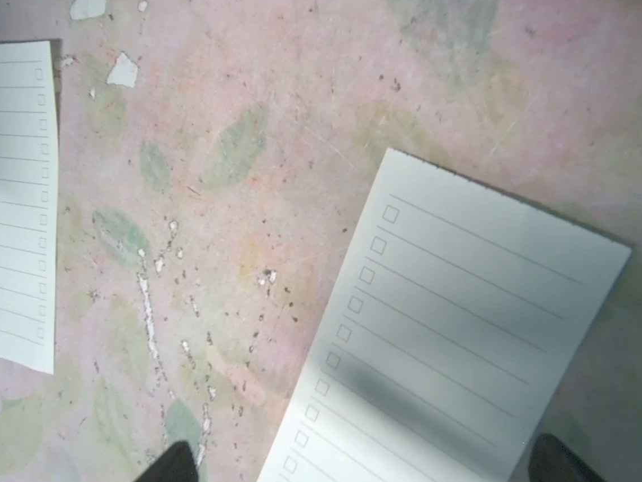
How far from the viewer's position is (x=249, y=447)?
145 millimetres

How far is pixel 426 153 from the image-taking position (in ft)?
0.367

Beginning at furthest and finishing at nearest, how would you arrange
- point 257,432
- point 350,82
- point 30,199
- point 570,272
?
1. point 30,199
2. point 257,432
3. point 350,82
4. point 570,272

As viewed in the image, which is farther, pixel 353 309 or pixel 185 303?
pixel 185 303

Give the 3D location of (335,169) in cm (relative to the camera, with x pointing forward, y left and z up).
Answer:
(12.5, -0.6, 2.2)

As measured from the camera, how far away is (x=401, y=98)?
4.51 inches

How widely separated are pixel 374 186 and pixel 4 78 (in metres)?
0.195

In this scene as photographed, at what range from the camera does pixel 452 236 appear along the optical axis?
10.9 cm

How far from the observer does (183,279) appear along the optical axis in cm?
15.5

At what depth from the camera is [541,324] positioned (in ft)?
0.329

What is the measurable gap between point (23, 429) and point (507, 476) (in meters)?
0.227

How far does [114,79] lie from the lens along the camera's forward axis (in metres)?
0.167

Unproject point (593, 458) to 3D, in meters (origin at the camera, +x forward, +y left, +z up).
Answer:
(0.096, -0.073, -0.054)

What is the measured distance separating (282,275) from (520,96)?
0.091 metres

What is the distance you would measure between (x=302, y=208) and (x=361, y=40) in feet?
0.176

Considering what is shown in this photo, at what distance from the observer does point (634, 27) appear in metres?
0.088

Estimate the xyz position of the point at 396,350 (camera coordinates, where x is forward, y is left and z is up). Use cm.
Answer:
(11.8, -2.4, -3.2)

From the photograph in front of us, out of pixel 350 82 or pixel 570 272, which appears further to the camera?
pixel 350 82

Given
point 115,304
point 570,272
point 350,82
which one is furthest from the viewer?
point 115,304

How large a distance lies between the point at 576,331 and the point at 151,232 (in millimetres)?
154

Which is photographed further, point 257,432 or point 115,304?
point 115,304

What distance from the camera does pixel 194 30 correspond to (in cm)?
14.7

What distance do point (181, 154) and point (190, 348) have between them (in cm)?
7.1
